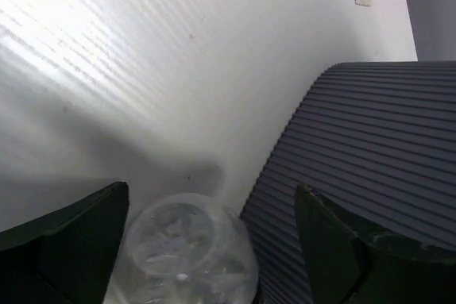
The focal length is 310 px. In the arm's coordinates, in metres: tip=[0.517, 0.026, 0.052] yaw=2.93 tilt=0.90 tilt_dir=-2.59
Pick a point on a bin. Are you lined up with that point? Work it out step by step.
Bin: pixel (386, 159)
Where the gripper would land if lowered straight down: (174, 172)
Gap right in the image ≈ 0.083 m
Gap up in the image ≈ 0.008 m
Image right, in the arm's axes = (cos(yaw), sin(yaw)) = (cos(2.93), sin(2.93)) = (-0.978, 0.210)
Image up, in the arm's axes = (-sin(yaw), cos(yaw)) = (-0.210, -0.978)
Move = gap right · image right + gap up · image up = 0.083 · (-0.978, 0.210) + 0.008 · (-0.210, -0.978) = (-0.083, 0.010) m
New position = tip + move = (0.517, 0.026) + (-0.083, 0.010) = (0.434, 0.036) m
Distance to move = √((-0.083)² + 0.010²) = 0.084 m
Lined up (within 0.02 m)? 0.084 ≥ 0.02, so no
